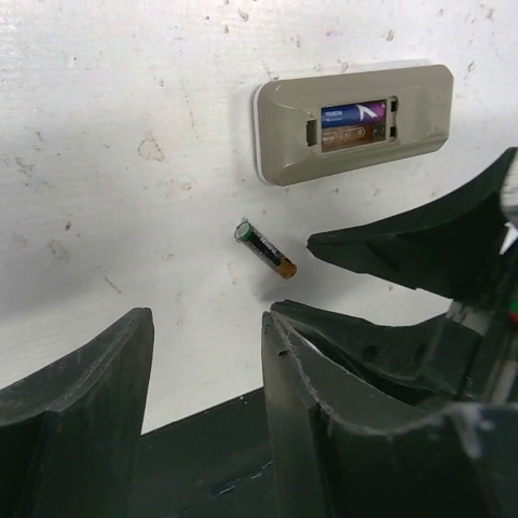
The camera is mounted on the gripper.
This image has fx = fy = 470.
Tell me if the tool tip is pointed at the purple battery with no more than 3cm of miss.
[A] Yes
[B] No
[B] No
In the approach direction, what's the distance between the fingertips and the purple battery?
[A] 23.0cm
[B] 12.9cm
[B] 12.9cm
